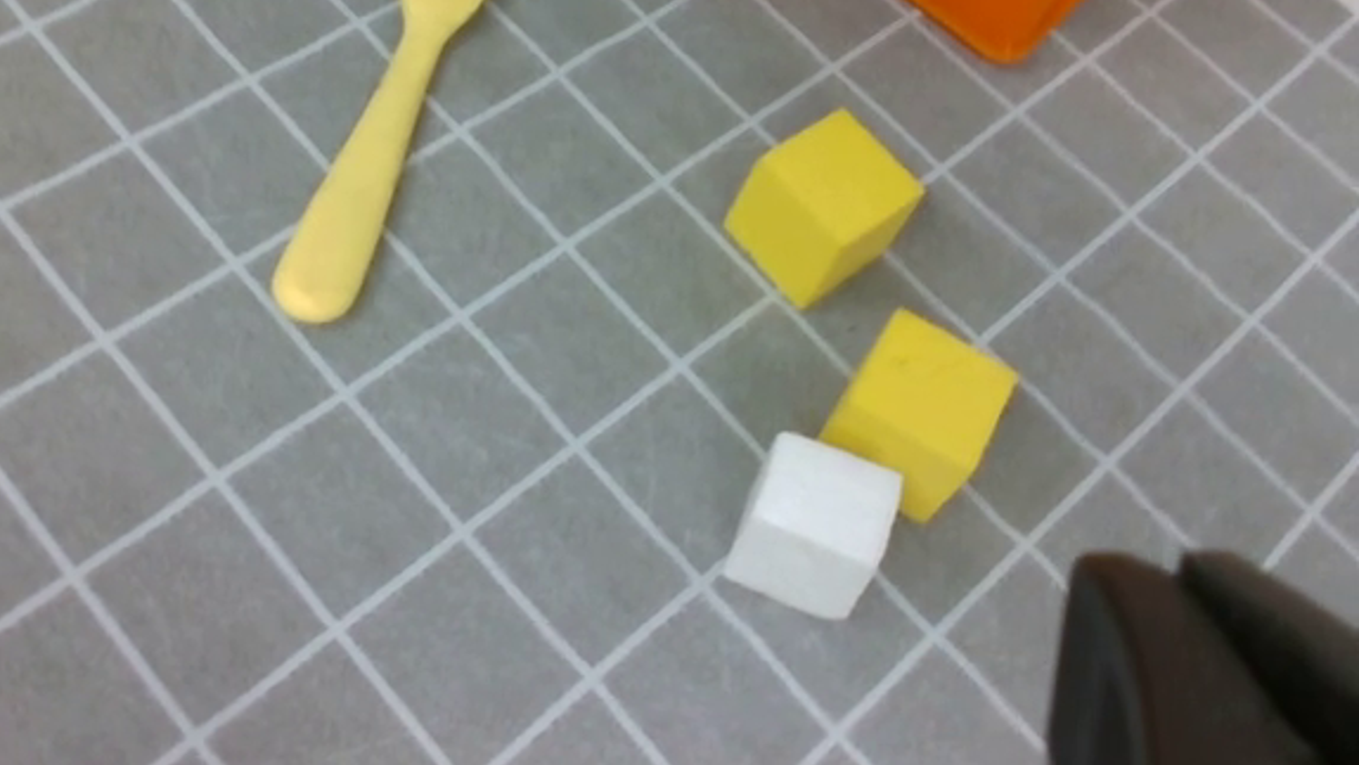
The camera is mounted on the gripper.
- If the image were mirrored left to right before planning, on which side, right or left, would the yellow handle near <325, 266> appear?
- right
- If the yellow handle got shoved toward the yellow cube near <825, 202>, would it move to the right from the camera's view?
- yes
